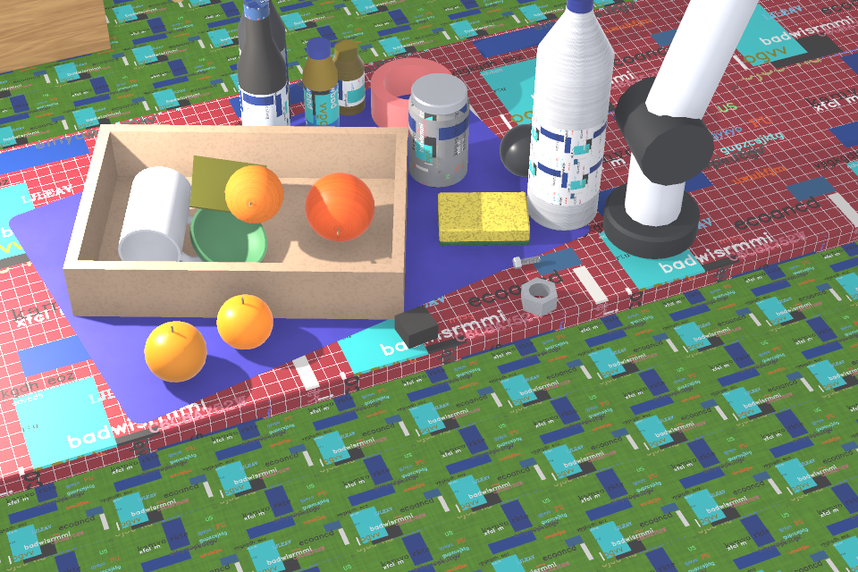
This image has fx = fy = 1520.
(1) Depth-wise, which is further back, the bowl at (226, 238) or pixel (274, 456)?
(A) the bowl at (226, 238)
(B) pixel (274, 456)
Solution: B
(2) Looking at this photo, what's the depth of the bolt at (525, 261)?
(A) 3.0 feet
(B) 12.0 feet
(C) 5.9 feet
Solution: C
(3) How far back from the lens is the block at (416, 326)?
(A) 8.9 feet
(B) 5.6 feet
Solution: B
(4) Tell me: the bottle at (569, 120) or pixel (786, 347), which is nearer the camera?
(A) pixel (786, 347)
(B) the bottle at (569, 120)
Solution: B
(5) How far from pixel (305, 152) is the block at (416, 326)?
(A) 0.5 feet
(B) 1.0 feet
(C) 2.0 feet
Solution: B
(6) What distance is pixel (281, 233) from the camera at?
(A) 17.6 feet
(B) 6.1 feet
(C) 10.4 feet
(D) 3.6 feet
Solution: B
